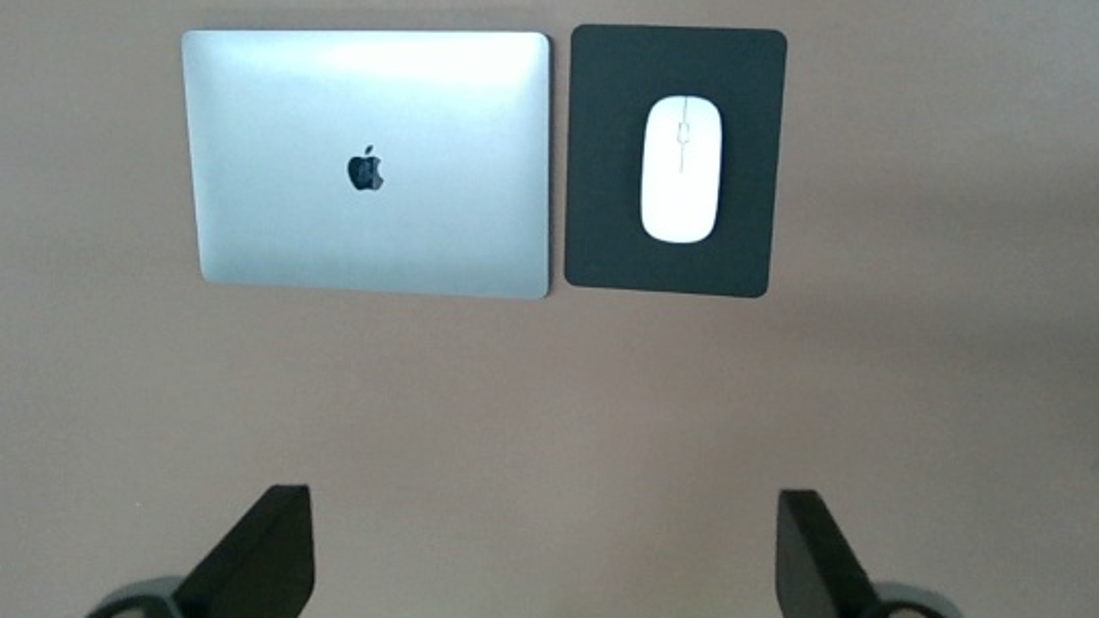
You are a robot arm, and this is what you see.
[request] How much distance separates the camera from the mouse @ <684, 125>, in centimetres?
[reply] It's about 59.9 centimetres away.
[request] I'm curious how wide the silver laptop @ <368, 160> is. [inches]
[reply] Approximately 8.3 inches.
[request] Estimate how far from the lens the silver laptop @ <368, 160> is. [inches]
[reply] Somewhere near 25.2 inches.
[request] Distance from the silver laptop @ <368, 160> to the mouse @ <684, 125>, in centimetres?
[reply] Estimated: 25.5 centimetres.
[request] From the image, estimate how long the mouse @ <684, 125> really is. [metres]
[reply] around 0.113 metres
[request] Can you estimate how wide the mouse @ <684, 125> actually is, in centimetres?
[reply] My estimate is 5.9 centimetres.
